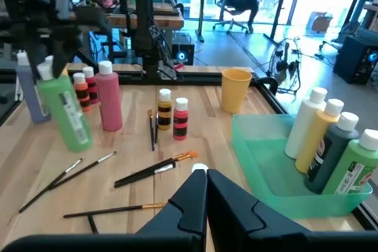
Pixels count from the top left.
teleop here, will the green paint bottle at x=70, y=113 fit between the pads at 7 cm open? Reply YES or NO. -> YES.
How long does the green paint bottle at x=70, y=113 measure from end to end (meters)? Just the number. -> 0.161
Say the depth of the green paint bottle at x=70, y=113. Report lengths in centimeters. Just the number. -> 42.9
